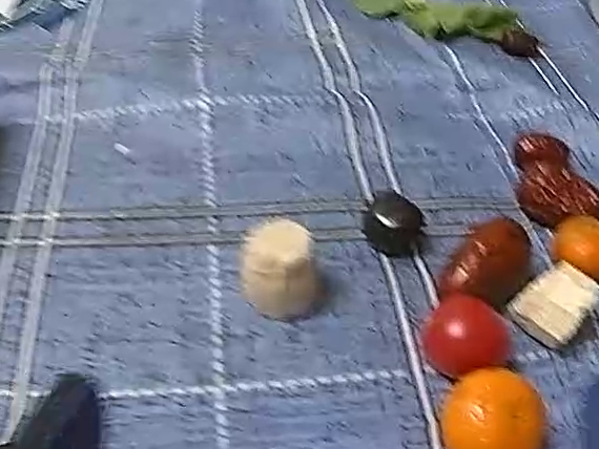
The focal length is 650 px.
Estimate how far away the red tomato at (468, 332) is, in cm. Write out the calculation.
Physical size ≈ 3.1 cm
Edge pixels: (422, 345), (506, 322)
Size in pixels = sqrt((506 - 422)^2 + (345 - 322)^2) = 87 px
Depth = focal length * physical size / size in pixels = 650 * 3.1 / 87 = 23.2 cm
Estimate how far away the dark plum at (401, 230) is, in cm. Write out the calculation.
Physical size ≈ 2.8 cm
Edge pixels: (366, 207), (423, 245)
Size in pixels = sqrt((423 - 366)^2 + (245 - 207)^2) = 69 px
Depth = focal length * physical size / size in pixels = 650 * 2.8 / 69 = 26.4 cm
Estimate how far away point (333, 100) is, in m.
0.34
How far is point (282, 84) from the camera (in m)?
0.35
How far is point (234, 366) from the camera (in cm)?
21.7
